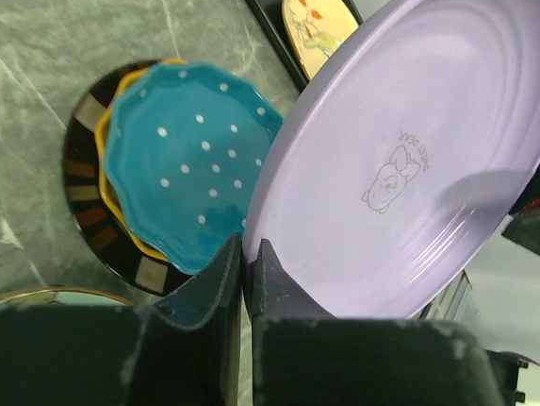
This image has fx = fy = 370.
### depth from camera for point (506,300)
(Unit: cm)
76.7 cm.

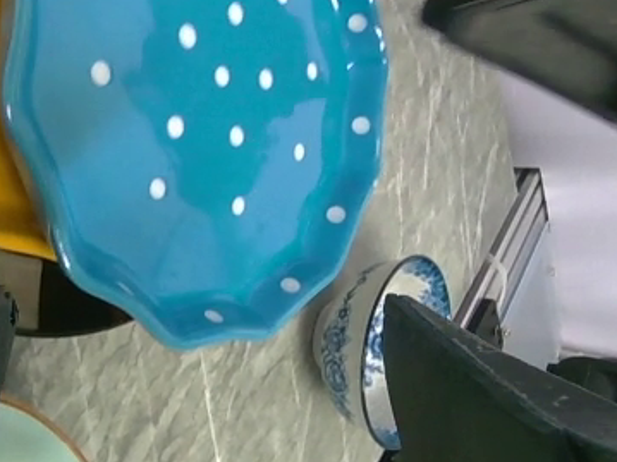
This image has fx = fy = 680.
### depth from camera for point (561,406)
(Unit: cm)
8.9 cm.

